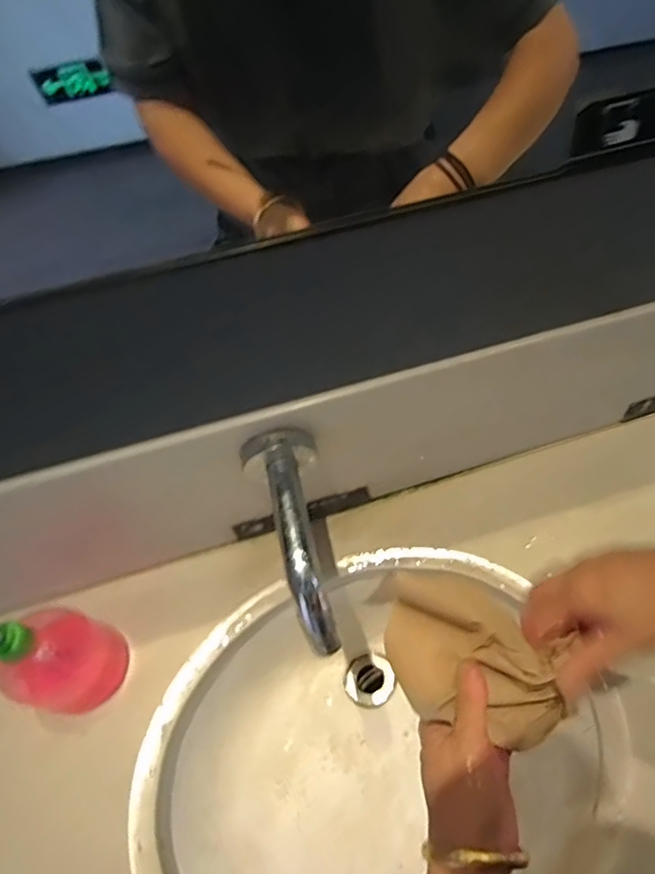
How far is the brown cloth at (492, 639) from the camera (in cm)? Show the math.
Endpoints: (392, 573), (533, 747)
Actual span ≈ 15.2 cm
Span in the image = √((533 - 392)² + (747 - 573)²) = 224 px
Focal length ≈ 570 px
Distance from the camera = focal length × actual span / span in the image = 570 × 15.2 / 224 = 38.7 cm
